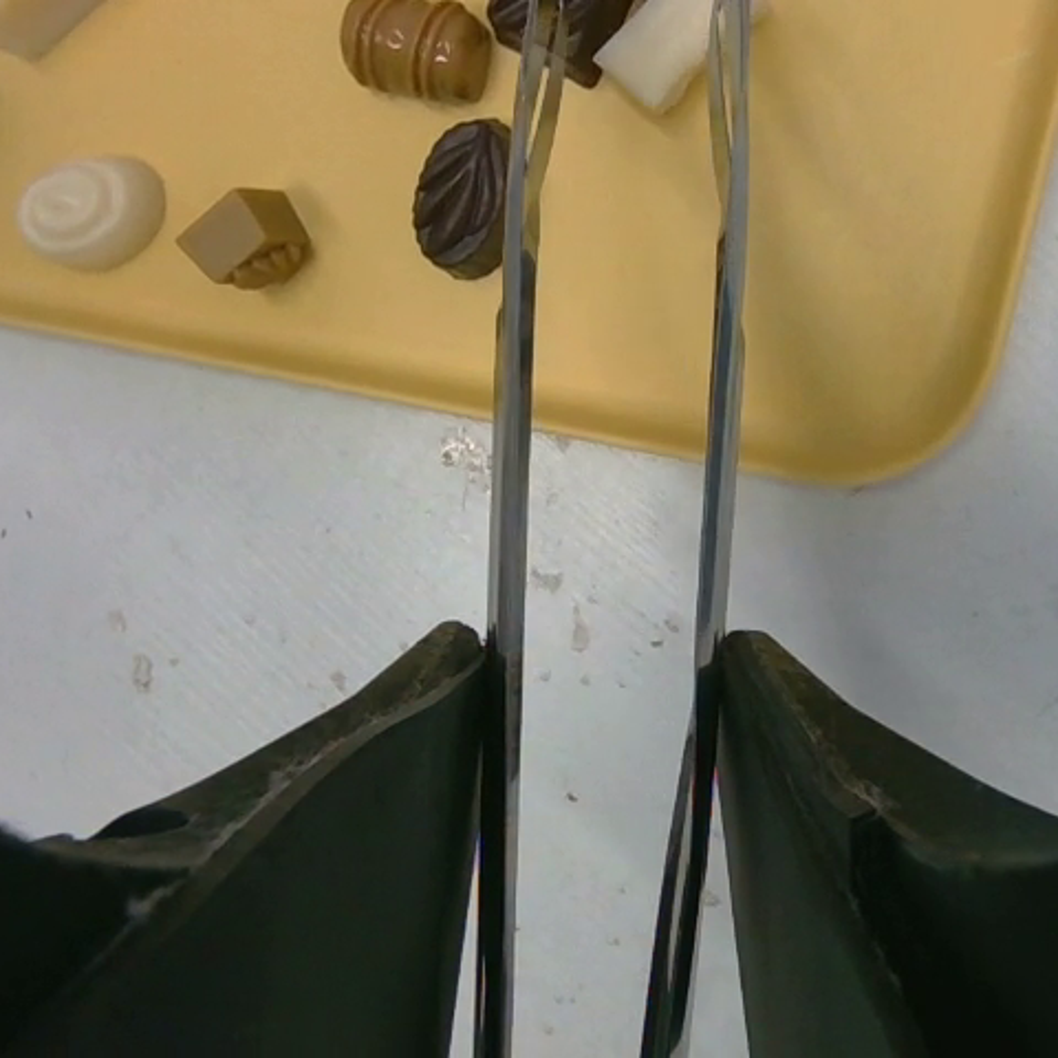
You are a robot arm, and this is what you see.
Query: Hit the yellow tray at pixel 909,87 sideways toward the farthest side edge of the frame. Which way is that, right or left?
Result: Left.
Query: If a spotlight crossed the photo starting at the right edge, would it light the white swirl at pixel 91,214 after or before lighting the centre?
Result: After.
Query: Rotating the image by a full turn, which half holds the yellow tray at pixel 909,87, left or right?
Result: Right.
